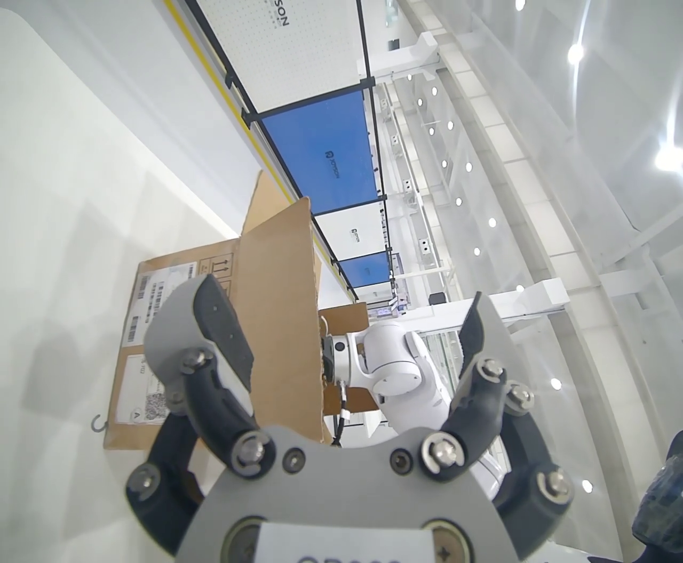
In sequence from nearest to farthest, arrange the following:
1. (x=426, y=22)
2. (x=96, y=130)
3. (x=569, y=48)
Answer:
(x=96, y=130)
(x=569, y=48)
(x=426, y=22)

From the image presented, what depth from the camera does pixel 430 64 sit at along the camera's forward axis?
5.98m

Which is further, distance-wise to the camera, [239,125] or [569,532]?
[569,532]

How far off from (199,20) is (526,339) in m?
6.73

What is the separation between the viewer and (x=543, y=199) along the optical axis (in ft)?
15.53

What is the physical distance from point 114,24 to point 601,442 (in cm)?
740.1

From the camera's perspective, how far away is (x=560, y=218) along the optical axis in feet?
15.06

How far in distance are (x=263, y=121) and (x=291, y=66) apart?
0.54m

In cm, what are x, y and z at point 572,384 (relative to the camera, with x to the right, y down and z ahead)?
(417.7, 189.7, 447.8)

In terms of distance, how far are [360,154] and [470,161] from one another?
15.034ft

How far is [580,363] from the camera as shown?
4.31 m

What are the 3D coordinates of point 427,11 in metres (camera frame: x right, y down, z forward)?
(2.106, -7.097, 6.161)

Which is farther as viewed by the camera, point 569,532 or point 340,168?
point 569,532

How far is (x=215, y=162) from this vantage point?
168.0 centimetres

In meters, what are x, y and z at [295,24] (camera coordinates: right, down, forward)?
(-0.358, -1.792, 1.665)

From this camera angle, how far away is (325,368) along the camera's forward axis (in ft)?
1.18

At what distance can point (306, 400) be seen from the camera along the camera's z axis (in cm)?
19.1

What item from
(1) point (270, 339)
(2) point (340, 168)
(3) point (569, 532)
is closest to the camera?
(1) point (270, 339)

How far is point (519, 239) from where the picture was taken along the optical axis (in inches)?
198.86

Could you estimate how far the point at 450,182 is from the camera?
6829 millimetres

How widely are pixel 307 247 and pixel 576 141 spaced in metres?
5.95

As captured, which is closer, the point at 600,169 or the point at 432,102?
the point at 600,169

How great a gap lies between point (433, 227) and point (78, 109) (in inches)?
292.12
